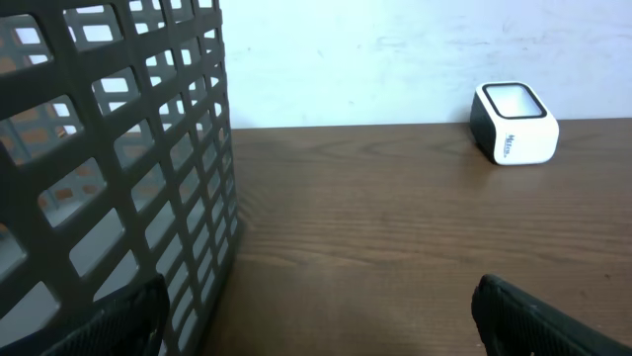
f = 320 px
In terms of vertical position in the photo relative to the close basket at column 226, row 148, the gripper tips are further down.
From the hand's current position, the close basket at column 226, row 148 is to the left.
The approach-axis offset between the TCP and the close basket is 17.9 cm.
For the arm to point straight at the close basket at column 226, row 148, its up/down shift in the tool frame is 2.3 cm down.
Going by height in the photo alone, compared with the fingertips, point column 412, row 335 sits lower.
